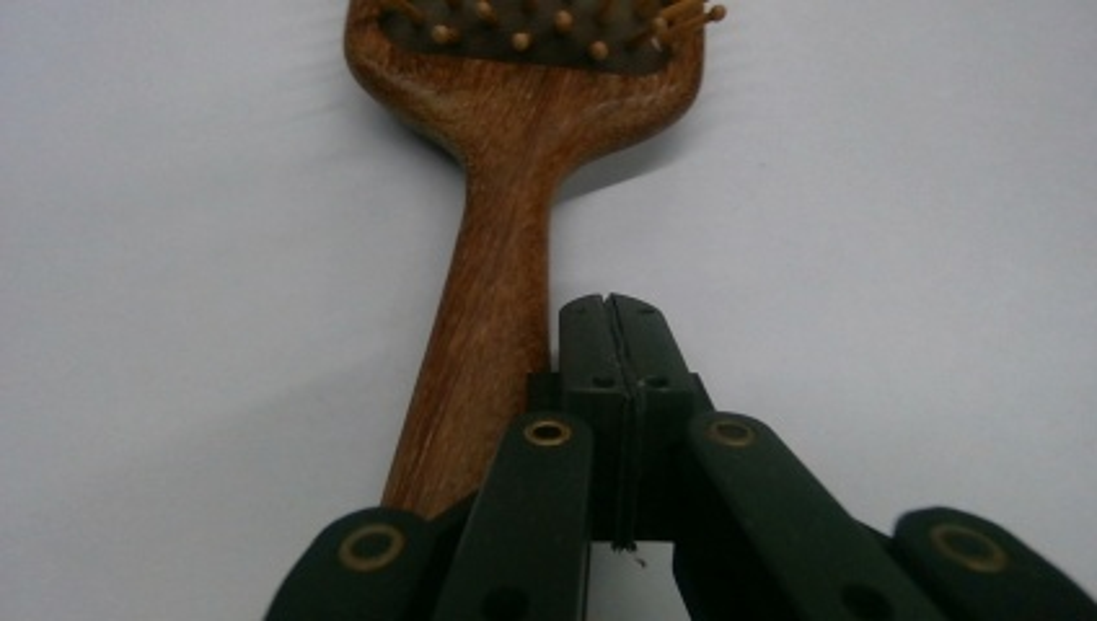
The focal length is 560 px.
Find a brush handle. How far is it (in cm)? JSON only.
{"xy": [490, 335], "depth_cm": 8.8}
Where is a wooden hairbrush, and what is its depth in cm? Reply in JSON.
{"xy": [539, 84], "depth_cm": 10.7}
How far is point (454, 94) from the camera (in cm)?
10.4
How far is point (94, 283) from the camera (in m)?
0.111
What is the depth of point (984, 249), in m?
0.128
